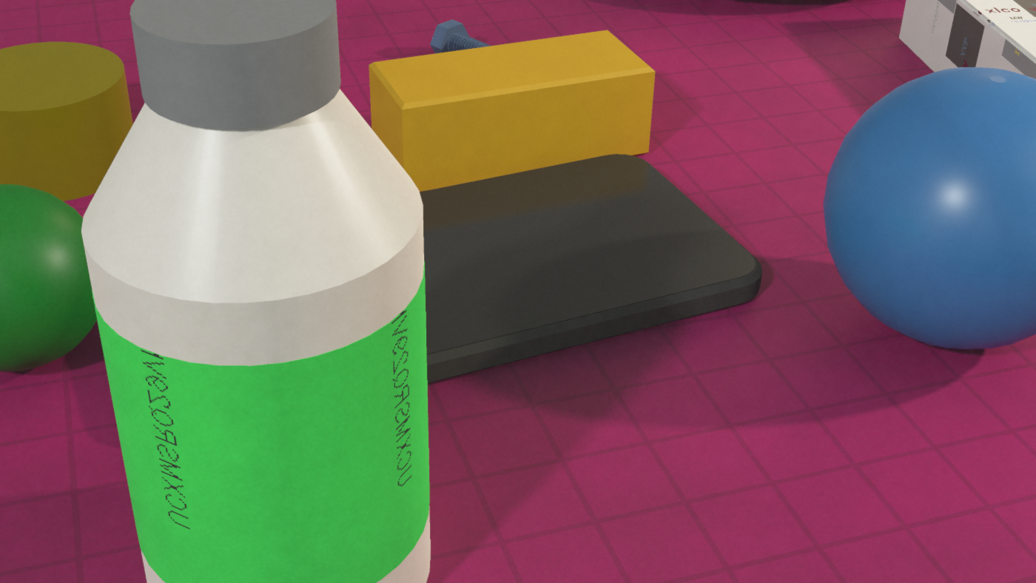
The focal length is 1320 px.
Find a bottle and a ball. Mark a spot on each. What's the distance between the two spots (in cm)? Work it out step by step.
Bottle: pixel (262, 308), depth ≈ 19.4 cm
Ball: pixel (941, 209), depth ≈ 28.5 cm
Difference across the image ≈ 13.0 cm
Depth difference = 28.5 − 19.4 = 9.1 cm
Distance = √(difference across the image² + depth difference²) = √(13.0² + 9.1²) = 15.9 cm
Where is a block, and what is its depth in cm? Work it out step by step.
Pixel: (511, 107)
Edge pixels: (505, 44), (523, 171)
Size in the image = √((523 − 505)² + (171 − 44)²) = 128 px
Physical size ≈ 4.0 cm
Depth = focal length × physical size / size in the image = 1320 × 4.0 / 128 = 41.2 cm
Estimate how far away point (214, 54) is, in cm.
18.4
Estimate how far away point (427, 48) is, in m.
0.472
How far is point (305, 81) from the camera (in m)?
0.192
